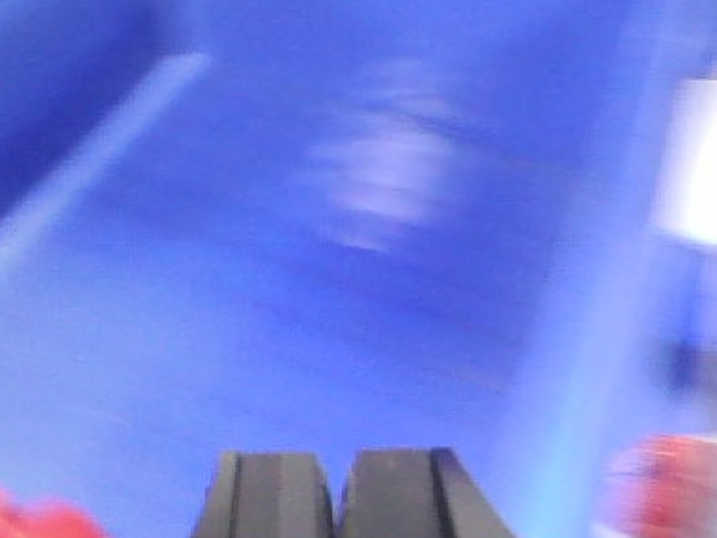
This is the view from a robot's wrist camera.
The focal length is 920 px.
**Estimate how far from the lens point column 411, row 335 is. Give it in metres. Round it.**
around 0.48 meters

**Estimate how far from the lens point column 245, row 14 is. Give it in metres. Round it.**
around 0.58 meters

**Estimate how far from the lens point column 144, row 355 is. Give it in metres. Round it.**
around 0.45 meters

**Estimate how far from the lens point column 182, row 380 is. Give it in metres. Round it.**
around 0.45 meters

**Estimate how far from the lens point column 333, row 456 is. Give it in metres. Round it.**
around 0.42 meters

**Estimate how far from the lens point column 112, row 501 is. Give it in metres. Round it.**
around 0.40 meters

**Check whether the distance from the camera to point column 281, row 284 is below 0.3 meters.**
no

